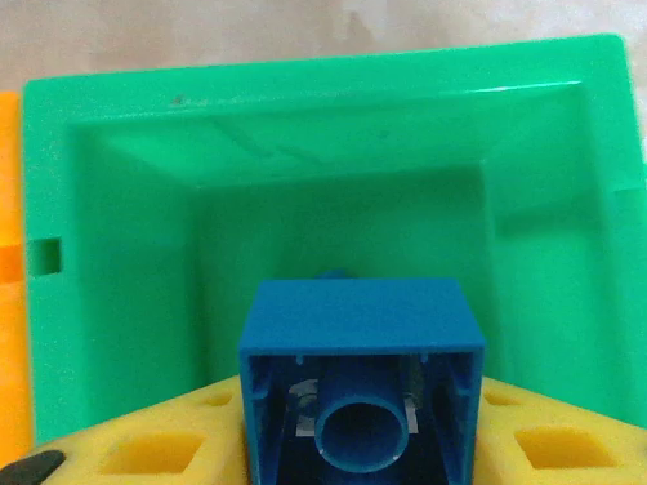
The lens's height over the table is 176 millimetres.
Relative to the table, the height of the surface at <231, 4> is 0 millimetres.
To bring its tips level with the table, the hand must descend 79 millimetres.
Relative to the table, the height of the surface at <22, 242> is 78 millimetres.
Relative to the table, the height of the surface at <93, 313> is 76 millimetres.
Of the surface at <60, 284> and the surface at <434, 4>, the surface at <60, 284> is higher.
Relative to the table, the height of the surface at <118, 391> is 68 millimetres.
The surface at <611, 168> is 79 millimetres above the table.
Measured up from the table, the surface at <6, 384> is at 78 millimetres.
